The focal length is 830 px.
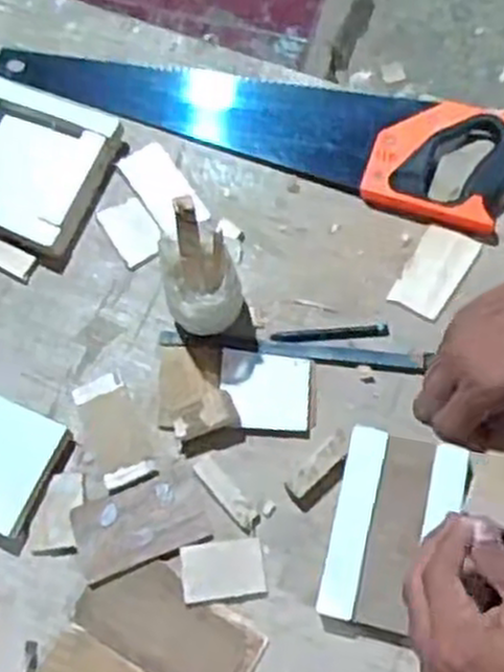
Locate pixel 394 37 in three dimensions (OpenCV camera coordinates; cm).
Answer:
(27.1, -56.7, 155.1)

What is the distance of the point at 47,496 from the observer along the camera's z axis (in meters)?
0.685

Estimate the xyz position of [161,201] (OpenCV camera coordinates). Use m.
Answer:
(-0.083, -0.124, 0.753)

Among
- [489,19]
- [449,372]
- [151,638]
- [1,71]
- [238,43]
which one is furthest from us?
[489,19]

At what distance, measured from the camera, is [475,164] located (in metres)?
0.748

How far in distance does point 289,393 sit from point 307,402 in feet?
0.057

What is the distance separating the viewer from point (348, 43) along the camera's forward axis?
1.518 meters

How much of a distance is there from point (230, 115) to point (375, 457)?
0.343 m

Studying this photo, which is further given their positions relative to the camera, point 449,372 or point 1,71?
point 1,71

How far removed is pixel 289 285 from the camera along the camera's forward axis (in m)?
0.736

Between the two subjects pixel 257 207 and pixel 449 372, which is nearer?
pixel 449 372

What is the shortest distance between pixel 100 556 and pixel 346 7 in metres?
1.175

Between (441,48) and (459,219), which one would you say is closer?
(459,219)

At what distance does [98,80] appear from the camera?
79.9 centimetres

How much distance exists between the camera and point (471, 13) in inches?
62.82

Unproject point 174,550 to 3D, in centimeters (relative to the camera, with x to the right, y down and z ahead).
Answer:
(-6.2, 16.9, 67.0)

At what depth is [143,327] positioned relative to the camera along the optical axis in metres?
0.734

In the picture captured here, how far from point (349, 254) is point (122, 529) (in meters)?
0.306

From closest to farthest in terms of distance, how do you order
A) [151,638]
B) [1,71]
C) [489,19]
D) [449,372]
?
[449,372], [151,638], [1,71], [489,19]

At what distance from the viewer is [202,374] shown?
70.4 cm

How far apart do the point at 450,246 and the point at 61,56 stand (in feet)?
1.391

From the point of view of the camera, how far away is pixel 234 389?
0.700 metres

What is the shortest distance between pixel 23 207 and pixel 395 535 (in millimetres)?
422
